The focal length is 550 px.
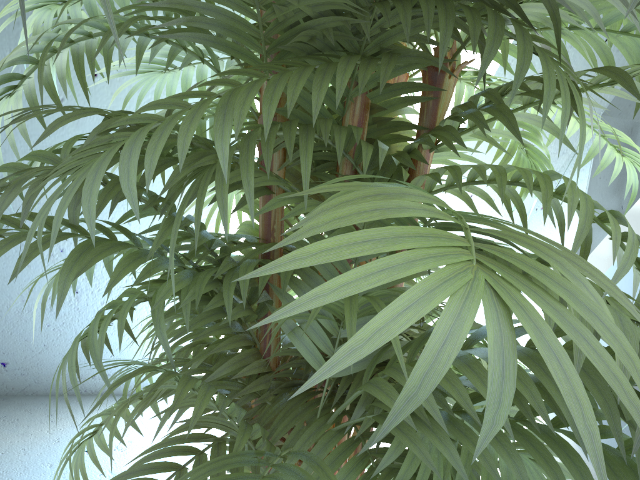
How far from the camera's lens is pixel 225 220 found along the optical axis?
0.42m

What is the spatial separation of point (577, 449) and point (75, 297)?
5.73ft

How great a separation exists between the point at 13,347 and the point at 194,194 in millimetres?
1887

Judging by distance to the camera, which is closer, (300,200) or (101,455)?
(300,200)

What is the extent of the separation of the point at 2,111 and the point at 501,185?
1.73 feet

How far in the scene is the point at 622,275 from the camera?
0.44m

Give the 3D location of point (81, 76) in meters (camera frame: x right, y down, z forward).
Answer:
(-0.28, -0.19, 0.66)

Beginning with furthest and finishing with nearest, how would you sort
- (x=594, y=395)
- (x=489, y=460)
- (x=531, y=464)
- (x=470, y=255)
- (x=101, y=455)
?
1. (x=101, y=455)
2. (x=531, y=464)
3. (x=489, y=460)
4. (x=594, y=395)
5. (x=470, y=255)

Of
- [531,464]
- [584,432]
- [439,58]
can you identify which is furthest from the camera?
[531,464]

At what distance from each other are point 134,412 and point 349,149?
427 mm

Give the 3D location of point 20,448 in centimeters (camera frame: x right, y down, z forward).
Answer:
(-103, 72, 191)

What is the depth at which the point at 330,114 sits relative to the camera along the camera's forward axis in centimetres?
60

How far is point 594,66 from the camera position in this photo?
2.30ft

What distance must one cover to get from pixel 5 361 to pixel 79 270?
2008 millimetres

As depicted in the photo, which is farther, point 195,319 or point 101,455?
point 101,455

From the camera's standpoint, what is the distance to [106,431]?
2097mm

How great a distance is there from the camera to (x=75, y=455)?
79 centimetres

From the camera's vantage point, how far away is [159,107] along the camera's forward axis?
1.47ft

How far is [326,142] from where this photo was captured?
46 cm

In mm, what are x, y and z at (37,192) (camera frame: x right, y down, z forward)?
(-254, -43, 497)

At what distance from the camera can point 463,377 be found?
49 centimetres

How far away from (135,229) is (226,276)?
1.34m

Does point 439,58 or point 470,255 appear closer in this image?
point 470,255
